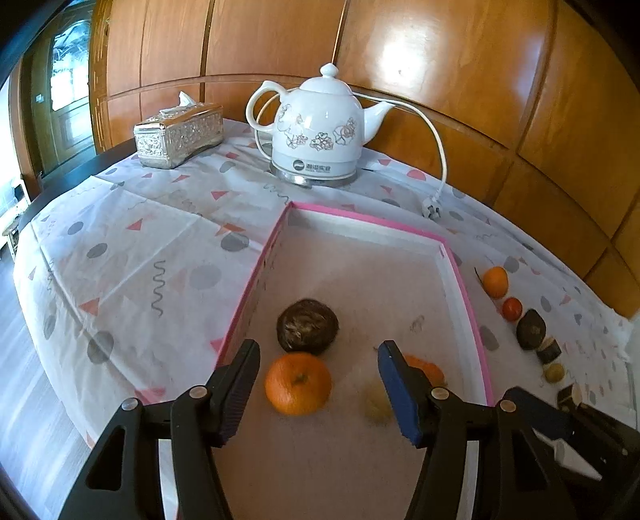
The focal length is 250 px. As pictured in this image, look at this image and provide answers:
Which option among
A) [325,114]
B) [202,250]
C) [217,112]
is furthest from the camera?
[217,112]

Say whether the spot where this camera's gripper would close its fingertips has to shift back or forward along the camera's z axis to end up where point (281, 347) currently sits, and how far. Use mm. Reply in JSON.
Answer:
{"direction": "forward", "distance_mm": 39}

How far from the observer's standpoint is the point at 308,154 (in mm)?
320

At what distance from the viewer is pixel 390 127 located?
15.71 inches

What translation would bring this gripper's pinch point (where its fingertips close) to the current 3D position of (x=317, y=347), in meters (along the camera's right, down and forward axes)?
(0.000, 0.011, 0.026)

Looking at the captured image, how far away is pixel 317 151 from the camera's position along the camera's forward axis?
1.036ft

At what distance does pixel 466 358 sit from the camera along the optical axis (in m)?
0.172

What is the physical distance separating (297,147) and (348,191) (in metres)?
0.104

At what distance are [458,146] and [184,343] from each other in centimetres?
51.9

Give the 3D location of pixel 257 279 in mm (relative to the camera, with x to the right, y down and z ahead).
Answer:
(-47, 1, 188)

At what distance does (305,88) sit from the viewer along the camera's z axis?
0.922 feet

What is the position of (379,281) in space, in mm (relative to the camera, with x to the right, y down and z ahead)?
(59, 3, 232)

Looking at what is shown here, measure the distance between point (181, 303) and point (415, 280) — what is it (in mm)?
224

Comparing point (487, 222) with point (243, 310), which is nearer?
point (243, 310)

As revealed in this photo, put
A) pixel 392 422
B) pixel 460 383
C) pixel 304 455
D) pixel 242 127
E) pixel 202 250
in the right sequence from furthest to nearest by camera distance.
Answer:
pixel 242 127 > pixel 202 250 > pixel 460 383 > pixel 392 422 > pixel 304 455

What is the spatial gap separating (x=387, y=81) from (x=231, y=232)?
0.401m

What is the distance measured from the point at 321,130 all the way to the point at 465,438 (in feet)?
1.154

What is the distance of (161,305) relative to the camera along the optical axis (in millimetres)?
178

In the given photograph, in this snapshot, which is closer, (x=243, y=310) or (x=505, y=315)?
(x=243, y=310)

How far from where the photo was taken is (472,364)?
16.2 cm

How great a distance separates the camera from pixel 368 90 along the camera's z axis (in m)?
0.368

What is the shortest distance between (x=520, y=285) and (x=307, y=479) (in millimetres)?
383

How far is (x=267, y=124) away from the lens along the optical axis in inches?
19.34

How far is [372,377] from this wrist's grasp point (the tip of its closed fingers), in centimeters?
6.3

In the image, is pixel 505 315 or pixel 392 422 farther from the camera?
pixel 505 315

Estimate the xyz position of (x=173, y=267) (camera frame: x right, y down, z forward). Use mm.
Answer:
(-140, -10, 208)

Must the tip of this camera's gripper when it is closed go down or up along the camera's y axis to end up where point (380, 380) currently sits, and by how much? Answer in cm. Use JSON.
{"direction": "down", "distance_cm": 3.9}
